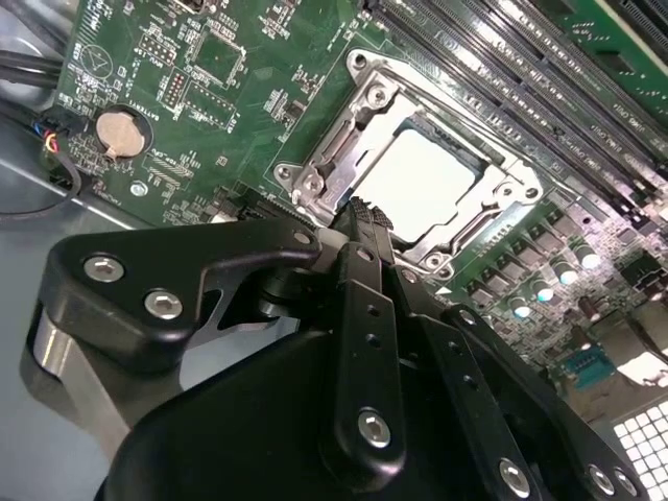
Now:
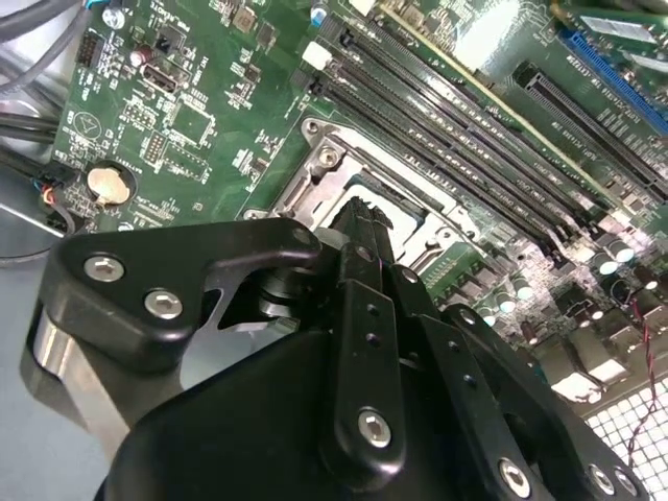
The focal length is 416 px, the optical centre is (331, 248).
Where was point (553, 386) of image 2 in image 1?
[619, 368]
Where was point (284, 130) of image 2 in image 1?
[326, 66]
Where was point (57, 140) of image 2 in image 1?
[62, 81]
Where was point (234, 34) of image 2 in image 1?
out of view
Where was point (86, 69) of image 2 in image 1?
out of view
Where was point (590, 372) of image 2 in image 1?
[663, 351]
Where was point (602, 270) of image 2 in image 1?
out of view
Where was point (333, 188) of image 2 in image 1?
[380, 134]
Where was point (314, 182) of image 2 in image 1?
[359, 127]
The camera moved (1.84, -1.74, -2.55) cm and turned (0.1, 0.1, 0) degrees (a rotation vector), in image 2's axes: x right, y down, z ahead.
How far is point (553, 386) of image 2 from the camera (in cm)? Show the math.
Match in image 1: (619, 368)
Lens distortion: small
Without the rotation = (619, 368) rotated by (-0.1, -0.1, 0) degrees = (618, 369)
Shift in x = 618 − 553 = 65 px
Pixels from centre = 618 − 331 = 287 px
Depth = (focal length × move right − pixels from centre × move ahead) ÷ shift = (416 × 1.84 − 287 × (-2.55)) ÷ 65 = (765.44 − (-731.85)) ÷ 65 = 1497.29 ÷ 65 = 23.0 cm
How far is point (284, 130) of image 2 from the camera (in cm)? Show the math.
Match in image 1: (326, 66)
Lens distortion: small
Without the rotation = (326, 66) rotated by (-0.1, -0.1, 0) degrees = (325, 67)
Shift in y = 67 − 130 = -63 px
Pixels from centre = 67 − 248 = -181 px
Depth = (focal length × move down − pixels from centre × move ahead) ÷ shift = (416 × (-1.74) − (-181) × (-2.55)) ÷ (-63) = (-723.84 − 461.55) ÷ (-63) = -1185.39 ÷ (-63) = 18.8 cm
